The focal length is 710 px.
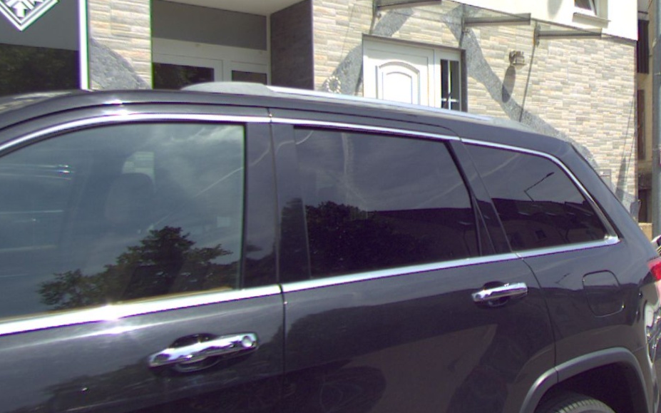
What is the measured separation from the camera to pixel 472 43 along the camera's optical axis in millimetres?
7855

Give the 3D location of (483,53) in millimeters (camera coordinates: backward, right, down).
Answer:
(-7944, 1757, -1695)

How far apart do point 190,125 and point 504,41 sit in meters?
6.95

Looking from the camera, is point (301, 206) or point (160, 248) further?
point (160, 248)

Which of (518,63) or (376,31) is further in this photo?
(518,63)

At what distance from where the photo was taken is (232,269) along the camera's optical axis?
137 inches

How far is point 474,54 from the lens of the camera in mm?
7912

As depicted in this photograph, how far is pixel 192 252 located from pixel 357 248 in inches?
29.4

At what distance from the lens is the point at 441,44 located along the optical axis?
7659 millimetres

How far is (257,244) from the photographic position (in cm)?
346

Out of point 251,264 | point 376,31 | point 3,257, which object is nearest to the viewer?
point 3,257

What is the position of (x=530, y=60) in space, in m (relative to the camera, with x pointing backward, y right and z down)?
(-8.40, 2.45, -1.72)

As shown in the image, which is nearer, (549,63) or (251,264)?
(251,264)

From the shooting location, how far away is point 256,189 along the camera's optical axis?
1875mm

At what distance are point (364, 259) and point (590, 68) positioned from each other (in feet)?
23.2

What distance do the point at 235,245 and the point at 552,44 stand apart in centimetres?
646

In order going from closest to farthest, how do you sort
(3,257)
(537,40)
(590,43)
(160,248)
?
(3,257) → (160,248) → (537,40) → (590,43)

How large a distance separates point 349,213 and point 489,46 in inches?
260

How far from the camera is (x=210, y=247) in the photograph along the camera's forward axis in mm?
3383

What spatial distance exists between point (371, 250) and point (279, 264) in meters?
0.59

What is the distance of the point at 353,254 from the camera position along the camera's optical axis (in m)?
3.12

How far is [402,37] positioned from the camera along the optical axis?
7336 mm

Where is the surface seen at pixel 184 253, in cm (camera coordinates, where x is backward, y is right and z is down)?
(-332, -63, 20)
